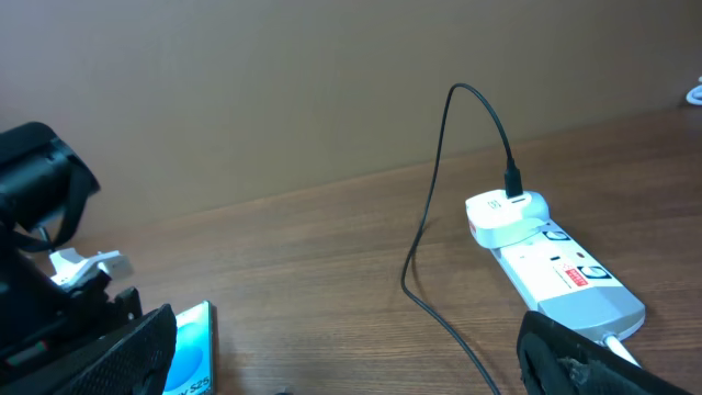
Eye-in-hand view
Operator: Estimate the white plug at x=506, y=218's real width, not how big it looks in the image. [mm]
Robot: Approximately 68 millimeters.
